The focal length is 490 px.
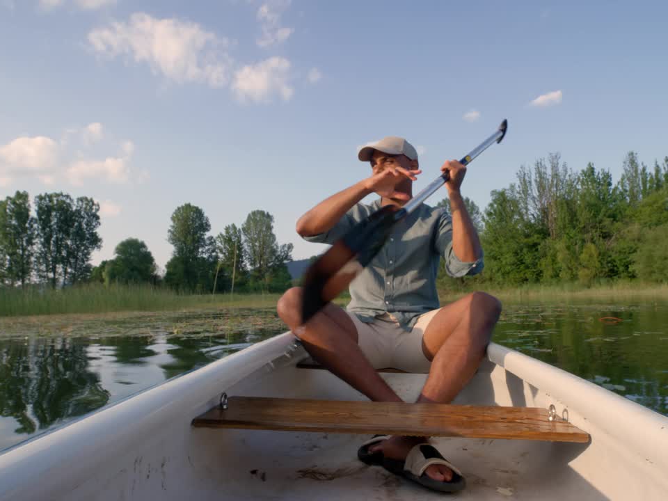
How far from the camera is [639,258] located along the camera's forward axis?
64.8 feet

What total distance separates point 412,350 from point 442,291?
22.9 metres

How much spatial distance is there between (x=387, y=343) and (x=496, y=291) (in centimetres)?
2170

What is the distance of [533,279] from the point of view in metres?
24.1

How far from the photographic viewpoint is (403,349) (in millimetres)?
1763

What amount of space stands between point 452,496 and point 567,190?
25.4 m

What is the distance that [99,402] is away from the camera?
2.36 meters

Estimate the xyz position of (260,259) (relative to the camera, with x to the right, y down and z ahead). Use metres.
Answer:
(-5.52, 0.67, 38.00)

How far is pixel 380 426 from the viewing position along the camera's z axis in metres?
1.08

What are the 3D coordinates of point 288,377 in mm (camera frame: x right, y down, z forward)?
(-172, 489, 1913)

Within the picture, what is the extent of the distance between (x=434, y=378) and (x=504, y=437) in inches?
16.2

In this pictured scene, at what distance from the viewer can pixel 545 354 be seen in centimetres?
337

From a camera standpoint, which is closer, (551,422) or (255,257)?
(551,422)

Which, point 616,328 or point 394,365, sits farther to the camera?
point 616,328

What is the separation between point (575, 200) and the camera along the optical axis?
23.3 meters

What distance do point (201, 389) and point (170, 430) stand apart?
13cm

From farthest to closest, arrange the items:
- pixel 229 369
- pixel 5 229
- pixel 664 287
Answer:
1. pixel 5 229
2. pixel 664 287
3. pixel 229 369

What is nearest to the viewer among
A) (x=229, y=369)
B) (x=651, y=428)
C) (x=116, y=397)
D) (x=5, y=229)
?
(x=651, y=428)

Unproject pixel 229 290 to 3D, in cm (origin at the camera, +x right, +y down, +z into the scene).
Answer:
(-725, 282, 3529)

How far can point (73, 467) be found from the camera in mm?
664

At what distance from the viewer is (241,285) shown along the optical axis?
37.8 m

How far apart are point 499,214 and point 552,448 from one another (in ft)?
83.9

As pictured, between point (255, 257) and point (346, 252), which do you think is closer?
point (346, 252)
